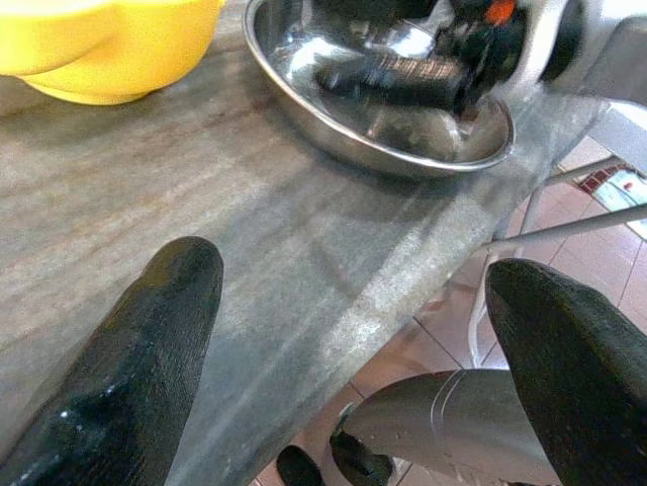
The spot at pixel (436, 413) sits 0.36 metres from the camera.
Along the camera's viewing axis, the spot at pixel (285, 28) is 0.22 metres out.
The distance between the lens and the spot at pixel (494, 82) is 0.20 metres.
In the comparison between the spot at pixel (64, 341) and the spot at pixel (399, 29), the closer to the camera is the spot at pixel (64, 341).
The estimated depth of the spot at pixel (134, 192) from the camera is 0.15 metres.
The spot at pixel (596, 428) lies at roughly 0.06 metres from the camera.
